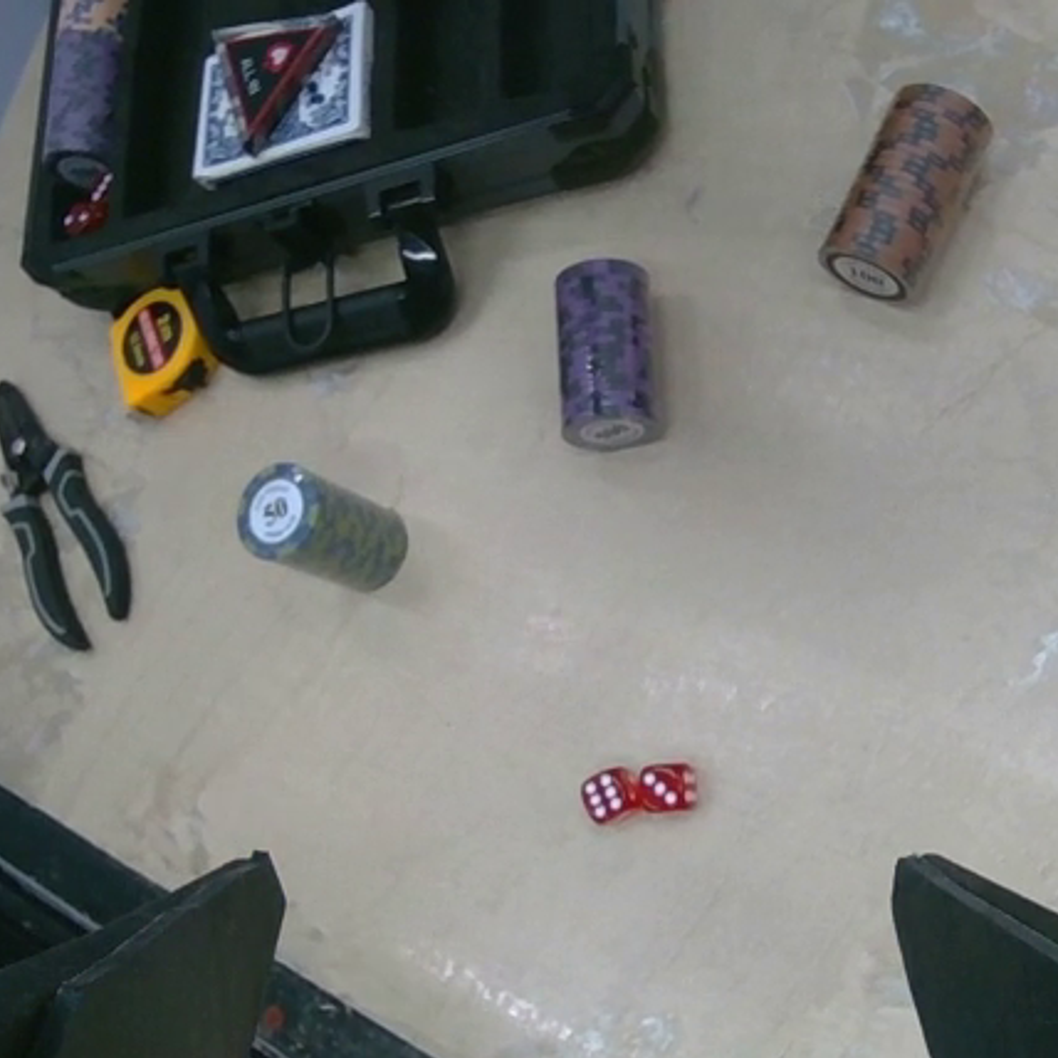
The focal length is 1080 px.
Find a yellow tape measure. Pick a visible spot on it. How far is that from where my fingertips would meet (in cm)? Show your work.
Where the fingertips would meet: at (585, 871), depth ≈ 14.6 cm
Yellow tape measure: at (164, 359), depth ≈ 53.4 cm
Forward = object depth - fingertip depth = 53.4 - 14.6 = 38.8 cm
Right of the fingertips ≈ -21.7 cm
Down from the fingertips ≈ -15.9 cm
Straight-line distance = √(forward² + right² + down²) = √(38.8² + (-21.7)² + (-15.9)²) = 47.2 cm
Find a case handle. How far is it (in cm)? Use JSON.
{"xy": [389, 315], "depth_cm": 48.2}
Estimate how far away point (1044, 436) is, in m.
0.382
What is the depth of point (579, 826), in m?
0.422
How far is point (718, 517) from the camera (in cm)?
42.4
